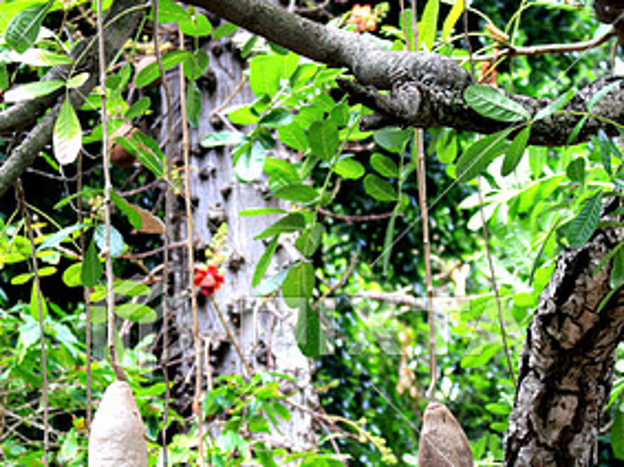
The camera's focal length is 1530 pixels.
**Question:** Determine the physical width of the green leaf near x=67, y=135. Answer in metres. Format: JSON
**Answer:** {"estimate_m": 0.05}

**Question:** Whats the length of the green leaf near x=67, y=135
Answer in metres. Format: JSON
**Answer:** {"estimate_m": 0.14}

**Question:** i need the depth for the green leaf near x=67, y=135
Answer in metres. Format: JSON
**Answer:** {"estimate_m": 3.16}

